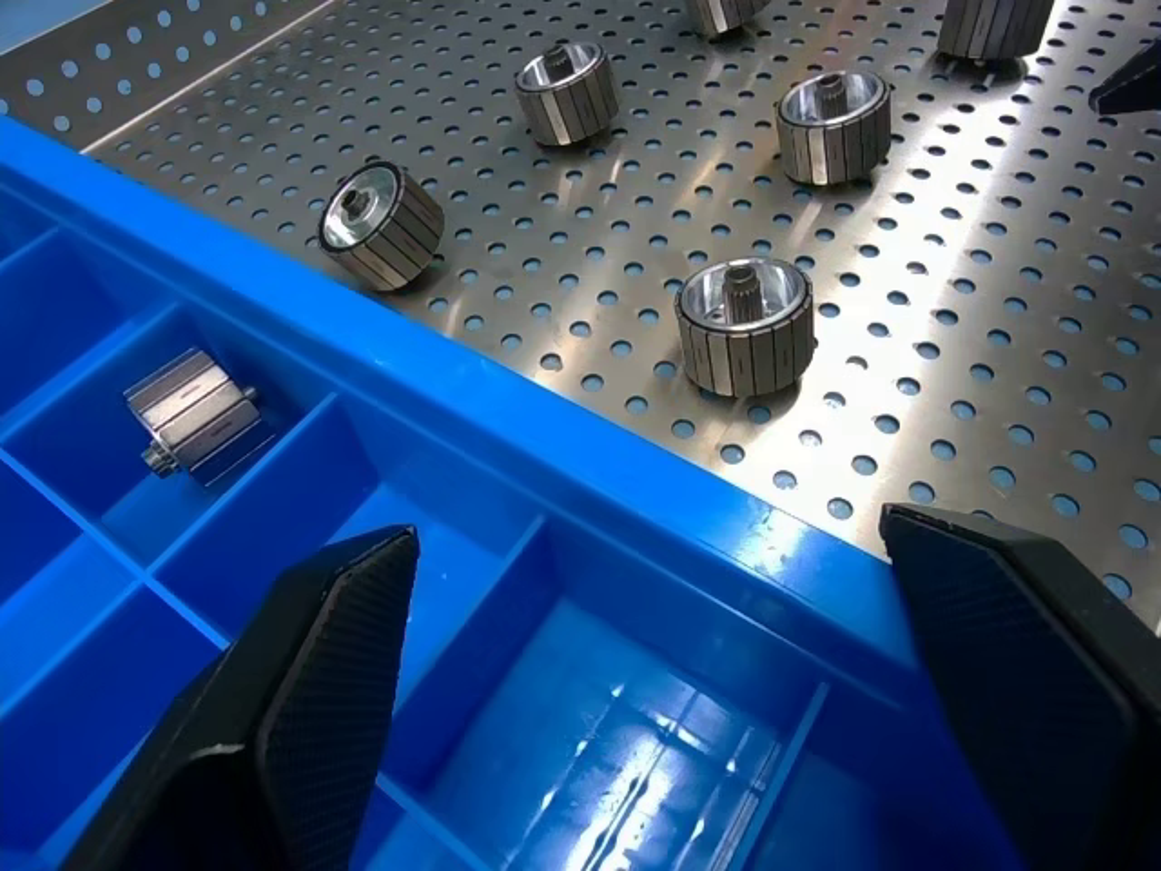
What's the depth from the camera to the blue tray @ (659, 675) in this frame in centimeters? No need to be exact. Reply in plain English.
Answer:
16 centimeters or so.
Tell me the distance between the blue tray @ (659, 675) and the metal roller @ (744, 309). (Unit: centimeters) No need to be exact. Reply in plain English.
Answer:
About 10 centimeters, straight-line.
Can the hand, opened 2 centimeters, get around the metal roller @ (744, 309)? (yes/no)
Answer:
No
